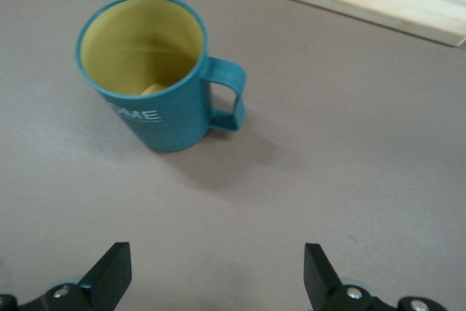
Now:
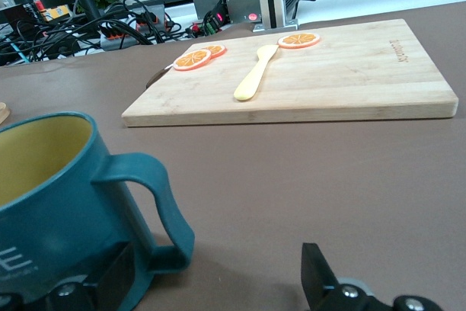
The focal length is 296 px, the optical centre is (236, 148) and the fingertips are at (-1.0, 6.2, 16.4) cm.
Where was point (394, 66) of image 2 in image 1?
out of view
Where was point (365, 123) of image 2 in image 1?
[387, 30]
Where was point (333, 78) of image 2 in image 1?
out of view
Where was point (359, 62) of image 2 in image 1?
out of view
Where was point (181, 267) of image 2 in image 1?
[232, 129]
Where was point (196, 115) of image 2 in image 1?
out of view
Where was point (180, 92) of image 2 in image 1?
out of view
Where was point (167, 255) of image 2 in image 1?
[223, 118]
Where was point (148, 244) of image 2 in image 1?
[211, 107]
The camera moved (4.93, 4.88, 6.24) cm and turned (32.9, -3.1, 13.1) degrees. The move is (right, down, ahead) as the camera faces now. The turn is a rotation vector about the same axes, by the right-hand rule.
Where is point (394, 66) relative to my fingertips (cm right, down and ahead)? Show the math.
Match in image 1: out of view, so can't triangulate
Estimated depth ≈ 30.4 cm
Right of the camera ≈ 16.4 cm
Down from the camera ≈ -8.5 cm
From the fingertips = (right, down, depth) − fingertips = (16.4, -8.5, 30.4) − (-1.0, 6.2, 16.4) = (17.4, -14.7, 14.0) cm
Is that point where the fingertips would close? no
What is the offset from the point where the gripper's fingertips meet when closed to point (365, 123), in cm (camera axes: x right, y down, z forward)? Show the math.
Match in image 1: (387, 30)
Lens distortion: small
Corrected for the turn = (387, 30) rotated by (-32.9, 3.1, -13.1) degrees = (384, 173)
Disparity in y = 173 − 123 = 50 px
Pixels from centre = 173 − 148 = 25 px
Depth = (focal length × move down − pixels from centre × move ahead) ÷ disparity = (296 × 4.88 − 25 × 6.24) ÷ 50 = (1444.48 − 156) ÷ 50 = 1288.48 ÷ 50 = 25.8 cm
Right of the camera = (x − centre x) × depth ÷ focal length = (365 − 236) × 25.8 ÷ 296 = 11.2 cm
Down from the camera = (y − centre y) × depth ÷ focal length = (123 − 148) × 25.8 ÷ 296 = -2.2 cm
From the fingertips = (right, down, depth) − fingertips = (11.2, -2.2, 25.8) − (-1.0, 6.2, 16.4) = (12.2, -8.4, 9.4) cm
Is that point where the fingertips would close? no
